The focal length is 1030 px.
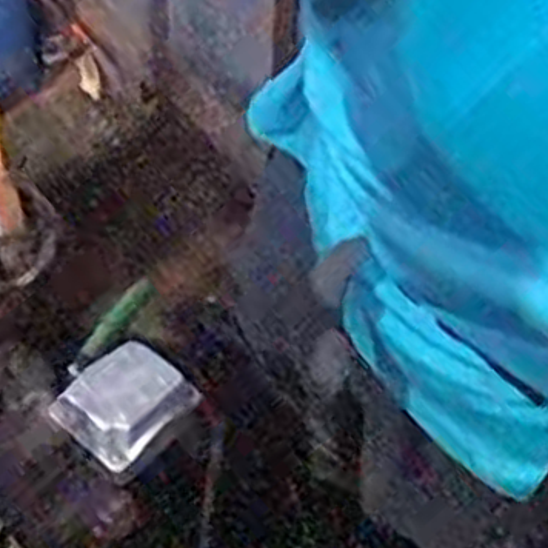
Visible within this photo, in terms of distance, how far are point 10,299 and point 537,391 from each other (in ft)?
1.501

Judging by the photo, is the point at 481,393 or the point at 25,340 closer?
the point at 481,393

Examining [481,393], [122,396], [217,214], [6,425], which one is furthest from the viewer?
[217,214]

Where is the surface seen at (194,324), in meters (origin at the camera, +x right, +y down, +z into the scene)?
(-0.066, 0.042, 0.853)

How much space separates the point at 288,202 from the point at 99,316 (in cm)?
19.0

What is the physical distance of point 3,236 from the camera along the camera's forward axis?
2.556 ft

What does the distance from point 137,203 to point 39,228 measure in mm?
85

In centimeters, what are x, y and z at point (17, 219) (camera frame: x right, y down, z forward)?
(-19.9, -4.2, 78.9)

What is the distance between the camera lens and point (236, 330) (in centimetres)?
87.7

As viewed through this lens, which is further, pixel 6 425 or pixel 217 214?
pixel 217 214

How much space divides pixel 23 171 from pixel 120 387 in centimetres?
21.2

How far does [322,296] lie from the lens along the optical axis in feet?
2.977

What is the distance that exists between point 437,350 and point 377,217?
0.082 m

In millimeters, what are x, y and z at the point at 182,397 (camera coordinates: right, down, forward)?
(-64, 86, 715)

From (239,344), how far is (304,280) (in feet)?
0.257

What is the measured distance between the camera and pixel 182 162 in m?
0.861

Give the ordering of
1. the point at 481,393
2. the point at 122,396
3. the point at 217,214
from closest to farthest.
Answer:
the point at 481,393, the point at 122,396, the point at 217,214

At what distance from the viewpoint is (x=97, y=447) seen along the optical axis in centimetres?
70.3

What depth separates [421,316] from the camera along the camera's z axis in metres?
0.461

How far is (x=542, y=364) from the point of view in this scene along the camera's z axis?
0.415 m

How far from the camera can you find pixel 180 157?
0.860m

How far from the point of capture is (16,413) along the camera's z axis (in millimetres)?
777

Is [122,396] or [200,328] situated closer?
[122,396]
